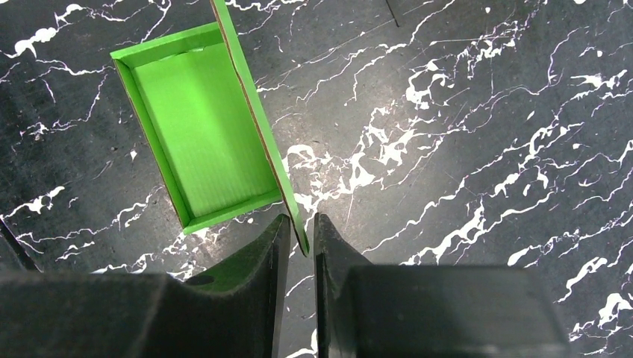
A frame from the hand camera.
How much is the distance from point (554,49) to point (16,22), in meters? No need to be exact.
0.43 m
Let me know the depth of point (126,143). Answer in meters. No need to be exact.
0.23 m
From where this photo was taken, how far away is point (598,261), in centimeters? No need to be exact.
32 cm
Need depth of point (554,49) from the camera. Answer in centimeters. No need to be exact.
30 cm
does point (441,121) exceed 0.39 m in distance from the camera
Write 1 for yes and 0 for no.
0
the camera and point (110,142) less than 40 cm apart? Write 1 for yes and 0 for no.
1
